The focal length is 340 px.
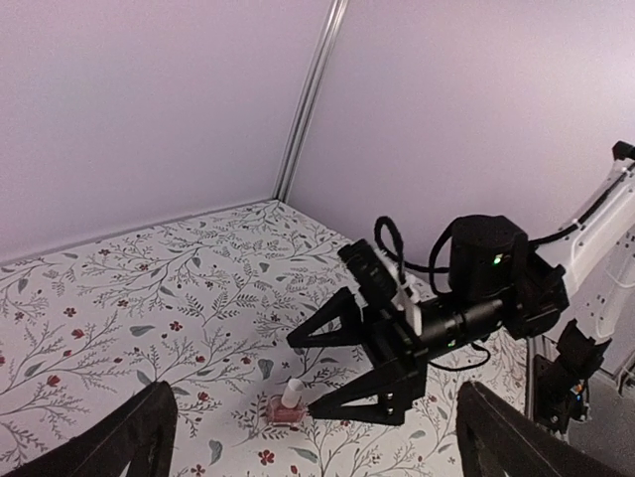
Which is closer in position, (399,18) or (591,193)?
(591,193)

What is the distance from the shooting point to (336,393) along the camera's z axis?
239 millimetres

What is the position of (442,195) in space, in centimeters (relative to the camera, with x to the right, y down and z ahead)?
(28.4, -8.6, 71.3)

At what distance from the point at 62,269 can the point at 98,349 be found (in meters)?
0.166

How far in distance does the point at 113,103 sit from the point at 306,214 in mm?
584

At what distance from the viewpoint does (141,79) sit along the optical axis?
0.452 meters

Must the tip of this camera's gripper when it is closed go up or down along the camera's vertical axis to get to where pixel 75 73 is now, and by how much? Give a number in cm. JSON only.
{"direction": "up", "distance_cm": 27.6}

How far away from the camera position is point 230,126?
2.197 ft

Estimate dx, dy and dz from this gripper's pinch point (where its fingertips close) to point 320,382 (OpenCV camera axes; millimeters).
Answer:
(8, 131, 297)

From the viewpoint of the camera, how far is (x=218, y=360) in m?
0.371

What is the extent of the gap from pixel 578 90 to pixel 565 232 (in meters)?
0.440

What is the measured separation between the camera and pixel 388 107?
2.409 feet

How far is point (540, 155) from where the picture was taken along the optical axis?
57.9cm

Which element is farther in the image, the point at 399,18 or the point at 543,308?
the point at 399,18

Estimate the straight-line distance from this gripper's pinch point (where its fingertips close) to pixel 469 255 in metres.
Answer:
0.214

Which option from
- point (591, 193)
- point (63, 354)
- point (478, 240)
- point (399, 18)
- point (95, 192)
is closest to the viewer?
point (478, 240)

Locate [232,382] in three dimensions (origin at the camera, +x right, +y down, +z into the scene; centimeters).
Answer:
(-9.2, 16.7, 34.9)

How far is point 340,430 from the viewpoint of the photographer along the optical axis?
0.330 m

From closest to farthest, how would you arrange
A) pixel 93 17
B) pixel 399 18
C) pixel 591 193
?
pixel 93 17 → pixel 591 193 → pixel 399 18

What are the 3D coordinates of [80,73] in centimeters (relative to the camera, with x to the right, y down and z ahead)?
(-32.9, -22.6, 36.2)

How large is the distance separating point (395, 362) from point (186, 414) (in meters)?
0.215

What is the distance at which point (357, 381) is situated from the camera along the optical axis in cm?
24.0

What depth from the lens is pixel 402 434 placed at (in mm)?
342

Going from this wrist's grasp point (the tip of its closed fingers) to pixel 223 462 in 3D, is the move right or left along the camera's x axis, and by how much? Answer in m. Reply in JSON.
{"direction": "left", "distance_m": 0.085}

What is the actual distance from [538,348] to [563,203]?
1.027 ft

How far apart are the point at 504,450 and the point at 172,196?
663 millimetres
